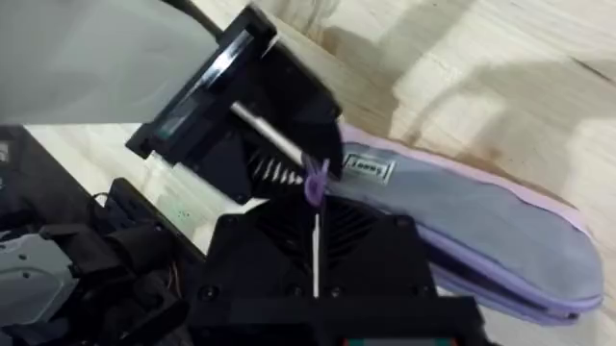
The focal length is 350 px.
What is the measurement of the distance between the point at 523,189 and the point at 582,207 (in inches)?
1.84

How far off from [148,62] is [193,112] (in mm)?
47

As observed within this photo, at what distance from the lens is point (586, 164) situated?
10.14 inches

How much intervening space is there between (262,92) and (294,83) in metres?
0.019

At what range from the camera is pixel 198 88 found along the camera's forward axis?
0.588 feet

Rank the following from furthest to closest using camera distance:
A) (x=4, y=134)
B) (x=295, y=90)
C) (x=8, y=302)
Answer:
(x=4, y=134) > (x=8, y=302) > (x=295, y=90)

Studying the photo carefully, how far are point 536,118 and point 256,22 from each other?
8.69 inches

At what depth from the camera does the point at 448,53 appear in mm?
284

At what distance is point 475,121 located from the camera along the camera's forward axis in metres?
0.284

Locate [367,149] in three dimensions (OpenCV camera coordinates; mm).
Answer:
(45, -15, 289)

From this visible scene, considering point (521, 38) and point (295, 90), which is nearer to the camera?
point (295, 90)

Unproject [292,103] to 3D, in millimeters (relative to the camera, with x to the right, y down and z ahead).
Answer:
(-12, -38, 205)

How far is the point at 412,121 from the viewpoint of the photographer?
306 mm

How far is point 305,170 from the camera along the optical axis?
0.791ft

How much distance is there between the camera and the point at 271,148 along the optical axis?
0.226 meters

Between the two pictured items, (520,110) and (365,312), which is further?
(520,110)

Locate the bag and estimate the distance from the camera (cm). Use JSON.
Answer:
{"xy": [481, 226], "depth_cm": 21.5}

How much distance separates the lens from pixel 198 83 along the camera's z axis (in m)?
0.177
